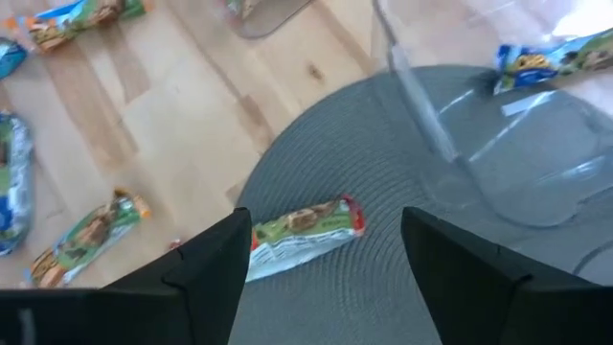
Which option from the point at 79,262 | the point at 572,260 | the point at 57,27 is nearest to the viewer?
the point at 572,260

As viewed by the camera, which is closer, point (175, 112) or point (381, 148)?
point (381, 148)

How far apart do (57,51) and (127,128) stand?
12.2 cm

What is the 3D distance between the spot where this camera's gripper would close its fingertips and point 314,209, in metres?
0.137

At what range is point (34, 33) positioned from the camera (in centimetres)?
29.5

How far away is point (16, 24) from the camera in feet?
0.965

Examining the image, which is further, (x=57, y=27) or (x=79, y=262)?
(x=57, y=27)

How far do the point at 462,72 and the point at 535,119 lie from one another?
0.233ft

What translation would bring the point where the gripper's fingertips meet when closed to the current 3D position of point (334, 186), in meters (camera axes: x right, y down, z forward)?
(0.014, -0.006, 0.156)

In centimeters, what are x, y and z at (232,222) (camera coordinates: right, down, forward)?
(-2.2, 1.5, 9.3)

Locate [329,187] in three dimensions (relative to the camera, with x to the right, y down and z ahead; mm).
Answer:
(20, 13, 265)

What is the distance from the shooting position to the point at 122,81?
0.304m

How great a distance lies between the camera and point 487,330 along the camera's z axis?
65 millimetres

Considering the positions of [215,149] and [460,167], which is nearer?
[460,167]

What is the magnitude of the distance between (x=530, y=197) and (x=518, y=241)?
0.118ft

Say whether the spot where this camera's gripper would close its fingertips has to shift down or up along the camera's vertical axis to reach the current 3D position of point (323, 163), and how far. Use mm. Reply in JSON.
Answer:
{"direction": "up", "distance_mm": 26}

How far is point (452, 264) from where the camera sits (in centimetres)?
7.6

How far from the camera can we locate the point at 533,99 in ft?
0.844

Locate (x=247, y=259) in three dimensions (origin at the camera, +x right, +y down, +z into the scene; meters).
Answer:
(-0.019, 0.028, 0.100)

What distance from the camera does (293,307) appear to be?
0.252 meters

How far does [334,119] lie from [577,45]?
19.6 centimetres

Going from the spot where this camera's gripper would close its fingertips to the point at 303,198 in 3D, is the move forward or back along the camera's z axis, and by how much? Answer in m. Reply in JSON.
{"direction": "forward", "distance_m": 0.156}

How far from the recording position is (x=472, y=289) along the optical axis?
69 mm

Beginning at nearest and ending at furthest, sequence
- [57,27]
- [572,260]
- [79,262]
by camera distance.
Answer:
[572,260]
[79,262]
[57,27]

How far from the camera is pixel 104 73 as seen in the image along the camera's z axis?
12.10 inches

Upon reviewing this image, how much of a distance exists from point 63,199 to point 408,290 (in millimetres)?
317
